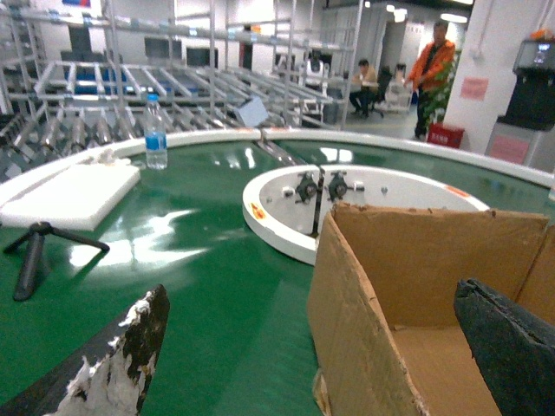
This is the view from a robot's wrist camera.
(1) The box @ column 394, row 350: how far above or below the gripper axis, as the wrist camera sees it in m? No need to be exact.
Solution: Down by 0.12 m
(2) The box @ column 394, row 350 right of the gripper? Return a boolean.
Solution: True
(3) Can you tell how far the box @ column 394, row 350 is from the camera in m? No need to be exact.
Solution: 0.22 m
